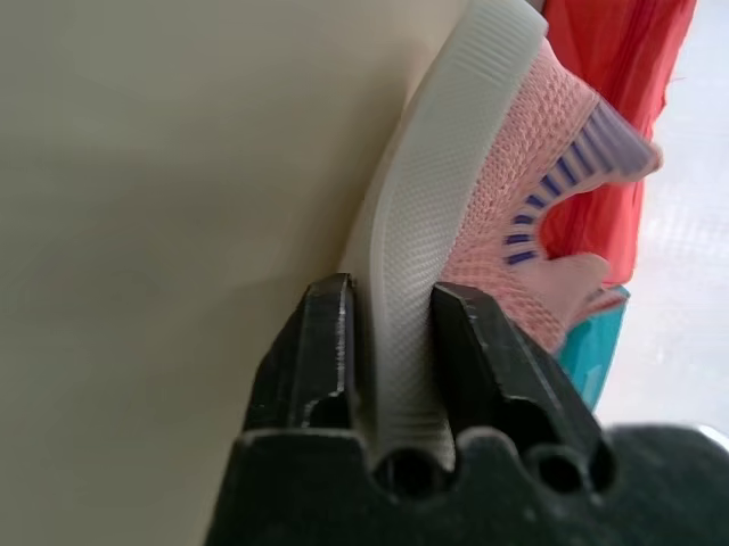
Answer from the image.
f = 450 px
Checking: how far is the shoe located at (456, 226) from my camera right now?
[A] 161 mm
[B] 96 mm
B
The surface at (629, 157) — depth?
[A] 91 mm
[B] 63 mm
[C] 133 mm
[D] 193 mm
C
Tell me the distance between the camera and the surface at (486, 60).
[A] 46 mm
[B] 217 mm
[C] 474 mm
[D] 99 mm
D
Which one is more distant from the lens: the surface at (457, 91) or the surface at (534, 352)?
[A] the surface at (534, 352)
[B] the surface at (457, 91)
B
Looking at this photo, what's the depth of the surface at (390, 333)?
[A] 117 mm
[B] 231 mm
[C] 165 mm
[D] 84 mm
D
Guess how far the surface at (609, 133) is from the lens.
[A] 179 mm
[B] 64 mm
[C] 127 mm
[D] 90 mm
C
